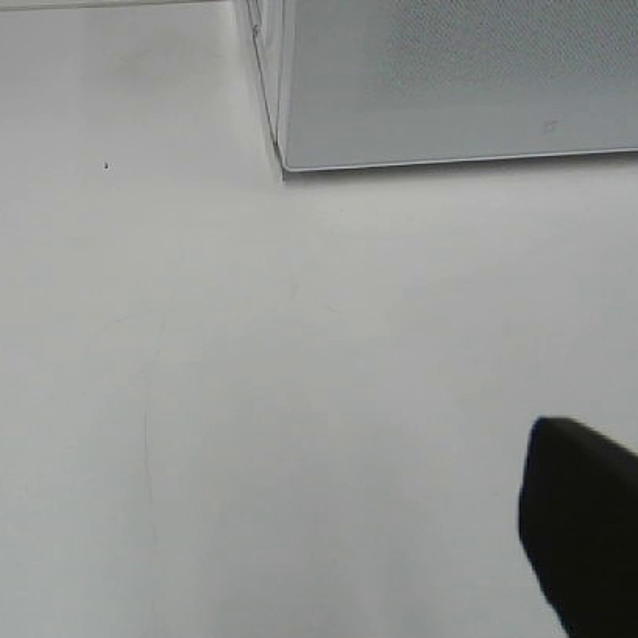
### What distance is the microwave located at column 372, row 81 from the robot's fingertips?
My estimate: 16.7 inches.

